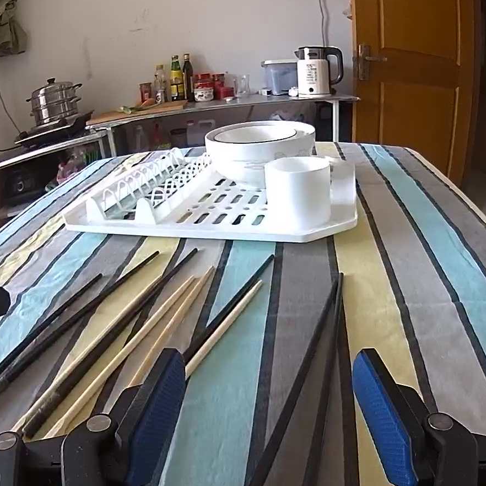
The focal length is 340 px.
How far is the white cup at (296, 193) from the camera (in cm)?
34.5
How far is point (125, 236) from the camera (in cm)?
37.9
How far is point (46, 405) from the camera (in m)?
0.179
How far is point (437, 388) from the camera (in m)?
0.189
